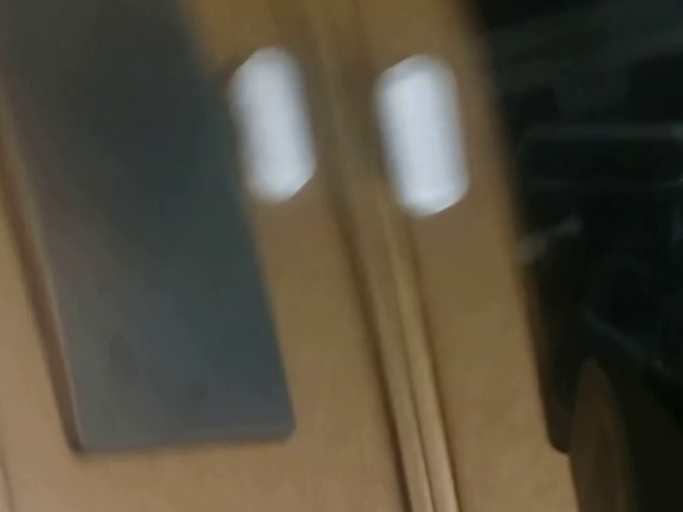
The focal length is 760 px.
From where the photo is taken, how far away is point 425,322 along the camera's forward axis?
20.3 cm

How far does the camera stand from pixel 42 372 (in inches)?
9.16

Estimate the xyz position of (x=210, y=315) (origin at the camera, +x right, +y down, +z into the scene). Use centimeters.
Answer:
(-3.7, 1.7, 21.7)

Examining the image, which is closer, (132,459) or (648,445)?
(648,445)

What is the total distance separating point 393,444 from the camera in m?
0.208

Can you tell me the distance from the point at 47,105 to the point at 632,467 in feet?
0.652

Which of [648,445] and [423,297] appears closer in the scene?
[648,445]

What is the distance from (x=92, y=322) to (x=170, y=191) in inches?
1.85

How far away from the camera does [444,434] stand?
20.5cm

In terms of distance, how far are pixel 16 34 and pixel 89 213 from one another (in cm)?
5.7

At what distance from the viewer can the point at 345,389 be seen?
8.25 inches

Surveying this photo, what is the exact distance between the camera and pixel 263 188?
0.690 ft

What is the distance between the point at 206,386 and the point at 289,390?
2.5cm

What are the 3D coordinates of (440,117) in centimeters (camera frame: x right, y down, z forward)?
(2.6, -3.6, 19.7)

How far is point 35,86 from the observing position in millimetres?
225

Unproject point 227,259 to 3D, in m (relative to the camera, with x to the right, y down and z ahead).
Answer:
(-0.032, 0.001, 0.215)

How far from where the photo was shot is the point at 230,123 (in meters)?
0.211

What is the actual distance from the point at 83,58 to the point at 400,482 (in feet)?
0.492

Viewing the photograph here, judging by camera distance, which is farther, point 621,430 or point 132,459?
point 132,459

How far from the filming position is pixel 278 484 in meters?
0.217
